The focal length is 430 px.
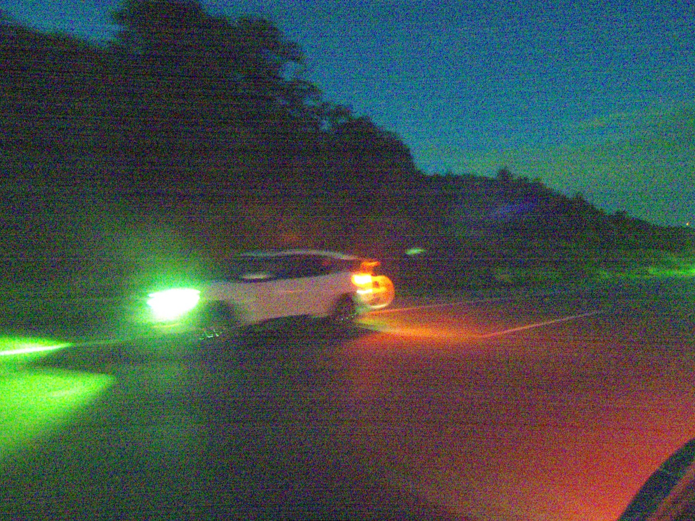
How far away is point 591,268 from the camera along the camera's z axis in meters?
35.8

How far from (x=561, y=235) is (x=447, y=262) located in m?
32.7

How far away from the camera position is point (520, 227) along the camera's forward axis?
43362mm

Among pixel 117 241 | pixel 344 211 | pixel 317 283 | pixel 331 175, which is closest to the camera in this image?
pixel 317 283

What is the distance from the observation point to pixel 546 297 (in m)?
16.7

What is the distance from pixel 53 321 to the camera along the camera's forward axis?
938 centimetres

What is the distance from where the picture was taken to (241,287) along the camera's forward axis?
693 centimetres

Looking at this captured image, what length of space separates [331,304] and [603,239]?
188ft

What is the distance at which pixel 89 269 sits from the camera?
42.6 ft

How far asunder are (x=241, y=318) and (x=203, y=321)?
64 centimetres

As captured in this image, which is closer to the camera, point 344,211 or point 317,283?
point 317,283

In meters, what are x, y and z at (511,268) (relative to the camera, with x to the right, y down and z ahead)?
(10.40, 0.45, 28.01)

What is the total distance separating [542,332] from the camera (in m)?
8.84

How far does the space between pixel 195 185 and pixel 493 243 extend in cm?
2095

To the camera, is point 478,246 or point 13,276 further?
point 478,246

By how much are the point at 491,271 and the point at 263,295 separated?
71.7ft

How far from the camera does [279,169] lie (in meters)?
47.5

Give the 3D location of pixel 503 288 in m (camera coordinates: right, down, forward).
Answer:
(7.55, 1.31, 21.45)

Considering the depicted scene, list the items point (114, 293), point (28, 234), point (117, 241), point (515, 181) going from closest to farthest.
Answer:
point (114, 293)
point (28, 234)
point (117, 241)
point (515, 181)

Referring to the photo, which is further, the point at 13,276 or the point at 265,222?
the point at 265,222

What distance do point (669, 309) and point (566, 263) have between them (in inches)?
1059

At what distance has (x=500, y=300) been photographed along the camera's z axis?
1567cm

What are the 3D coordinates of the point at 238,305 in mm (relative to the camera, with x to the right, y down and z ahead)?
(-1738, 685, 6782)
